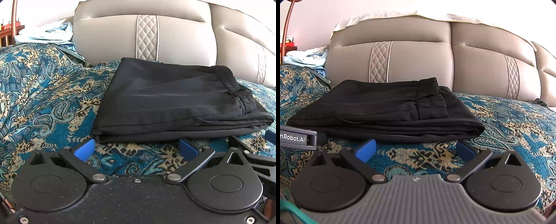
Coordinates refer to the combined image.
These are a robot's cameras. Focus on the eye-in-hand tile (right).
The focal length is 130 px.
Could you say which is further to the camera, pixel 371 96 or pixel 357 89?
pixel 357 89

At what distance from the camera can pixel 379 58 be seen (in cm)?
51.8

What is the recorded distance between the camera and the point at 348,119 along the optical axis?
0.534 ft

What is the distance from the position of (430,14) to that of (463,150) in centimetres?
70.7

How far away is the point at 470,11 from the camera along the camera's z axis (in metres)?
0.601

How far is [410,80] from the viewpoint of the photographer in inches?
20.93

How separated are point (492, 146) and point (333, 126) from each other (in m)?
0.232

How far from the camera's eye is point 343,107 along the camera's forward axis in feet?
0.561

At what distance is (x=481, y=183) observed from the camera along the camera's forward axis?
49 millimetres

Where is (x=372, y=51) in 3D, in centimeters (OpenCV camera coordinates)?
(-19.8, -26.8, 52.2)

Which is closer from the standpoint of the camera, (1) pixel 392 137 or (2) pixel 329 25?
(1) pixel 392 137

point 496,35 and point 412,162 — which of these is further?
point 496,35

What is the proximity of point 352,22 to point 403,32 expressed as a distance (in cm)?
31.8

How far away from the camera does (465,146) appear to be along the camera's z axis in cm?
10.8

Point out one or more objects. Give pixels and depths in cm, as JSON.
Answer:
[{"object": "patterned sofa cover", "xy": [513, 131], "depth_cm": 19.3}]

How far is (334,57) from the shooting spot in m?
0.539

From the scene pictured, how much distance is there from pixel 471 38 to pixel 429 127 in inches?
24.89

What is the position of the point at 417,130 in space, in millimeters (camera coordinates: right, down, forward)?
(2, 28, 176)
